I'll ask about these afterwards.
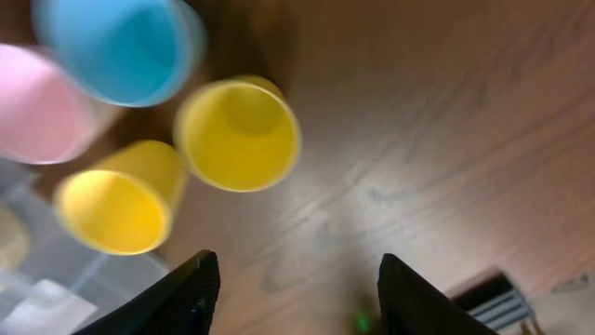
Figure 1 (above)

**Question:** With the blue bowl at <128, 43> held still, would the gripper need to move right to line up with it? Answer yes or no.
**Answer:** no

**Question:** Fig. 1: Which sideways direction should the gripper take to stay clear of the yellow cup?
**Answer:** right

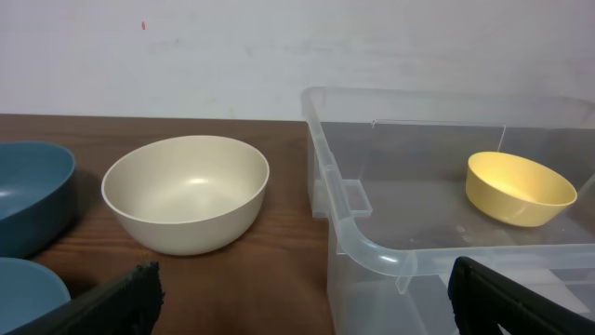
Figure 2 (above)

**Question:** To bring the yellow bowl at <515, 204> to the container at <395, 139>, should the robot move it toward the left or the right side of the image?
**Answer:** left

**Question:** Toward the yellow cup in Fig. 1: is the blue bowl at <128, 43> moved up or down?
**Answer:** down

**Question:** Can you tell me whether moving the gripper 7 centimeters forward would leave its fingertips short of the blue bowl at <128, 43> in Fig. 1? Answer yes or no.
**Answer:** yes

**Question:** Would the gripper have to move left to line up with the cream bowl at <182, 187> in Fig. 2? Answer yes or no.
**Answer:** yes

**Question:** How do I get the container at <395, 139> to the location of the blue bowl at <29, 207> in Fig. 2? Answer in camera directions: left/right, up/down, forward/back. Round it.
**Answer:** 35 centimeters left, 7 centimeters down and 14 centimeters back

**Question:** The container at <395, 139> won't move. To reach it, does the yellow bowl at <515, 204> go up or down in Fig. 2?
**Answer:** up

